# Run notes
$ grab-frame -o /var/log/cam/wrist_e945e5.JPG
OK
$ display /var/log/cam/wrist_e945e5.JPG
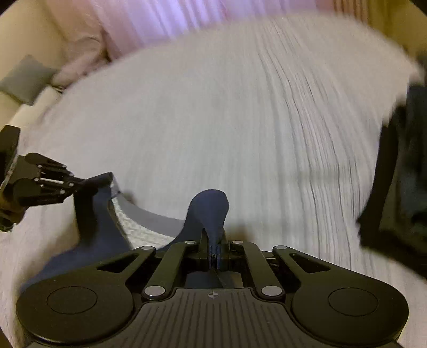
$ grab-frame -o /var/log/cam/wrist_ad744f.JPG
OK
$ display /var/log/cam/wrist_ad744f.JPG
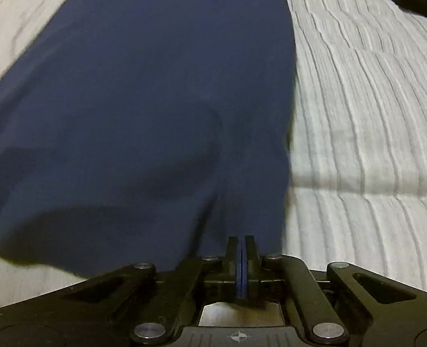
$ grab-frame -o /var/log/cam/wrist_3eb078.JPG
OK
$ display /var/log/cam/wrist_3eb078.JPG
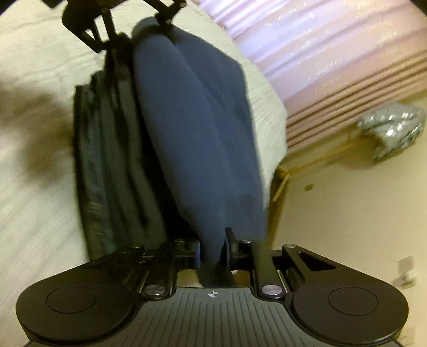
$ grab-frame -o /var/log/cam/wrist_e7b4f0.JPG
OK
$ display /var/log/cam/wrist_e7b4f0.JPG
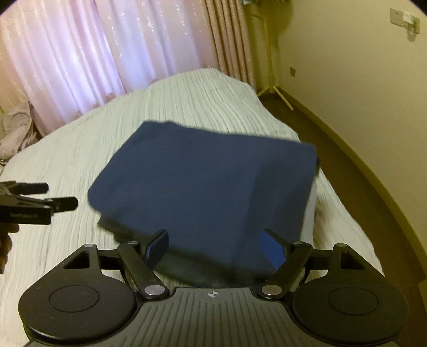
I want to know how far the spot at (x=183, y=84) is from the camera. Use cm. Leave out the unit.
87.7
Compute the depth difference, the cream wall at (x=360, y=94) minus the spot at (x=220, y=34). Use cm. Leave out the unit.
-37.0
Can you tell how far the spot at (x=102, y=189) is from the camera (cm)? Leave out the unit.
27.9
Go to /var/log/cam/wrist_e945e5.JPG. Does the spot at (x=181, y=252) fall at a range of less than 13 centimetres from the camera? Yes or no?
yes
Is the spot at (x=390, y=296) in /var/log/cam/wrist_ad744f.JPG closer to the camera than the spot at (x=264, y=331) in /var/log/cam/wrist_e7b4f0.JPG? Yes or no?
no
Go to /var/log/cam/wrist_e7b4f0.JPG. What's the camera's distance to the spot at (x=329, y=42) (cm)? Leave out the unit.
83.3
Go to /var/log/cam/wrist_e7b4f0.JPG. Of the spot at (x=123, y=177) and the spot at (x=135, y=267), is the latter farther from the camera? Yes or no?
no
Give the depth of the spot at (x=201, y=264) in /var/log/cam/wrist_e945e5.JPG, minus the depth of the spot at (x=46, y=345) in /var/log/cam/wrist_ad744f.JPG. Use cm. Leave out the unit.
4.3
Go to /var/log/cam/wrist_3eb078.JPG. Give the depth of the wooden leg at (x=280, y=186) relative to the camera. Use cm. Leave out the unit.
174.4
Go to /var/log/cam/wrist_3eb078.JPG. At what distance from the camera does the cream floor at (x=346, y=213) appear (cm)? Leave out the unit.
111.7
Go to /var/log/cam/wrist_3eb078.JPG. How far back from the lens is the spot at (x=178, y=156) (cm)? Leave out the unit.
12.3
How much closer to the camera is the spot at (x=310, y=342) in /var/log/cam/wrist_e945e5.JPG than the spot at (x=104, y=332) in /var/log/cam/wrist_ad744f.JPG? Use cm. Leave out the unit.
2.3
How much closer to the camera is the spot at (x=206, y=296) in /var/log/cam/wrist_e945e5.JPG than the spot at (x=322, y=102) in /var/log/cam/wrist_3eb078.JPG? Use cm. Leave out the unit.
116.0
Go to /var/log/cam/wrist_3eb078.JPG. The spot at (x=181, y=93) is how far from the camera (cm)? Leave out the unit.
13.8
